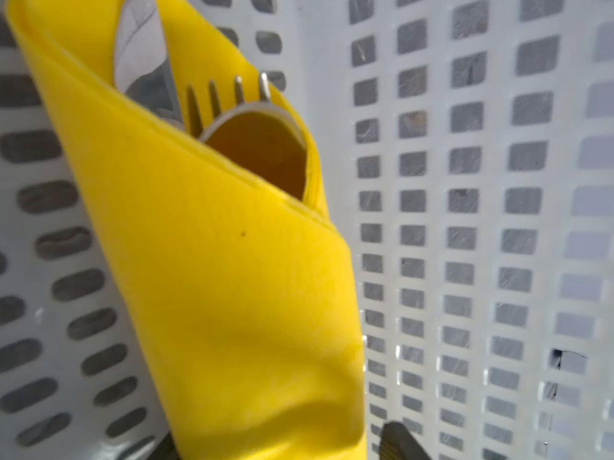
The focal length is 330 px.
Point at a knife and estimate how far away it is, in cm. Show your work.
Position in the image: (139, 40)
Endpoints: (113, 61), (168, 50)
Size in the image = √((168 − 113)² + (61 − 50)²) = 56 px
Actual size ≈ 1.1 cm
Depth = focal length × actual size ÷ size in the image = 330 × 1.1 ÷ 56 = 6.5 cm
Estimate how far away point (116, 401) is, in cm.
8.9
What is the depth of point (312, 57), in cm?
9.9
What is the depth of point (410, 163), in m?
0.094
